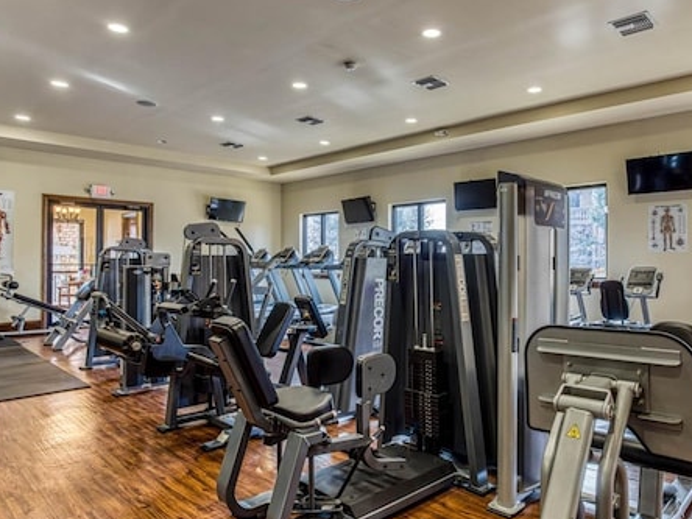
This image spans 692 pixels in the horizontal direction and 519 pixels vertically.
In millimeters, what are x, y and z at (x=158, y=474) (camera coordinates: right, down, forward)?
(-1150, 1336, 3405)

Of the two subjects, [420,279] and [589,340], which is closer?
[589,340]

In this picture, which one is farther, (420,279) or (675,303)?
(675,303)

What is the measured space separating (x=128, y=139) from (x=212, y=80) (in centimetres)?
376

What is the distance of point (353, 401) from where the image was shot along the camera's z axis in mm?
4295

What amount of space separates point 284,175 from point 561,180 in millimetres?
5947

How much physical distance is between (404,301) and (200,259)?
2.08m

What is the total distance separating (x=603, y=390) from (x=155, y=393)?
4.79m

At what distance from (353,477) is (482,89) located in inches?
184

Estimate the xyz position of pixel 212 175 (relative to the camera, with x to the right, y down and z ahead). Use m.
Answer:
(-2.74, -1.77, 11.23)

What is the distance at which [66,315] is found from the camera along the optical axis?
8.06 meters

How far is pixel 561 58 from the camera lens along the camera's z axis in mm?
4888

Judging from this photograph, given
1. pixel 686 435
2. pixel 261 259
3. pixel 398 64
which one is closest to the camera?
pixel 686 435

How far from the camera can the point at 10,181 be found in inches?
361

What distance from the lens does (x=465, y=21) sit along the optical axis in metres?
4.19

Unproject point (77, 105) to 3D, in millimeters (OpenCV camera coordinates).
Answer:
(-3447, -2007, 7140)

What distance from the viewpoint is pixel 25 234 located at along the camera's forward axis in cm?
935

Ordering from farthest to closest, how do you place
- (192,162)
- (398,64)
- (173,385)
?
(192,162) > (398,64) > (173,385)

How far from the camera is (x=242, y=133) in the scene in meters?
8.39

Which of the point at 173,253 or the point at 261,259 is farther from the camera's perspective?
the point at 173,253

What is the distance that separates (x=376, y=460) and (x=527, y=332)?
104 centimetres

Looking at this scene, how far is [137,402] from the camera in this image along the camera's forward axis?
5.10 m

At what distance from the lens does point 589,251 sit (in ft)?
23.2
